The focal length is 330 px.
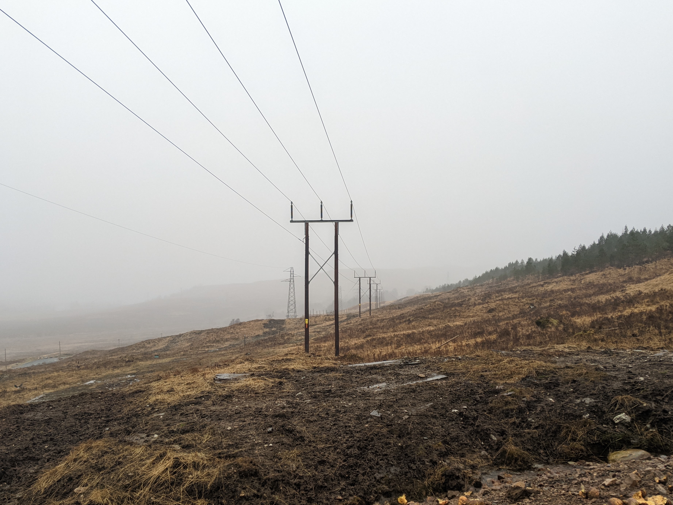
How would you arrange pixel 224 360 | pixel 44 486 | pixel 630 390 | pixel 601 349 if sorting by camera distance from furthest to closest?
pixel 224 360, pixel 601 349, pixel 630 390, pixel 44 486

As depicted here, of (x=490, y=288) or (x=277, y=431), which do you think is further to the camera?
(x=490, y=288)

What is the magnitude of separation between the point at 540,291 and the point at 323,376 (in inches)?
1581

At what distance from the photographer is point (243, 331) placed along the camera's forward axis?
4895 centimetres

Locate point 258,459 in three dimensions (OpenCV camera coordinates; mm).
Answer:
(-1476, 3938, 6137)

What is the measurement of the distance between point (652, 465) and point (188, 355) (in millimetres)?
34838

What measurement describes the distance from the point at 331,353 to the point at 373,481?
15090mm

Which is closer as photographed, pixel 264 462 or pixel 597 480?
pixel 597 480

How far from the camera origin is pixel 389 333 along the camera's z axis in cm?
2934

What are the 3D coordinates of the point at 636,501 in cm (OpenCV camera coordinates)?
(353, 293, 363)

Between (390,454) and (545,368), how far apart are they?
662 centimetres

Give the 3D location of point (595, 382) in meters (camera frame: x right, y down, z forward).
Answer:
(6.57, 3.33, 7.94)

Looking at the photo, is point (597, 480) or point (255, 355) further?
point (255, 355)

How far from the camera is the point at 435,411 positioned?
7773 mm

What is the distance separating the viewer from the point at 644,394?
6801 mm

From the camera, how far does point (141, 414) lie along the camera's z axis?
31.8ft

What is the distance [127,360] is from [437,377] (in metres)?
30.3

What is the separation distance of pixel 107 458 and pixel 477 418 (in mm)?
7740

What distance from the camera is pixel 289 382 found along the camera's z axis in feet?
40.1

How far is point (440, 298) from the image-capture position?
65.5 m

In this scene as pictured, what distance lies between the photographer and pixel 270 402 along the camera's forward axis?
31.9 feet

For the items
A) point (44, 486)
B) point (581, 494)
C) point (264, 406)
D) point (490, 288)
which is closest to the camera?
point (581, 494)

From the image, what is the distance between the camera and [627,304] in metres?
21.0
